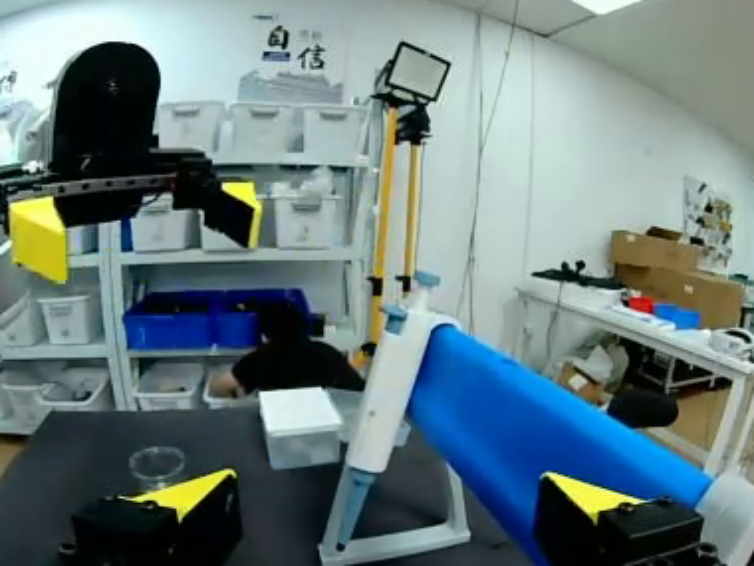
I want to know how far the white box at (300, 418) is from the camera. 56.8 centimetres
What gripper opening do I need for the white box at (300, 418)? 10.3 centimetres
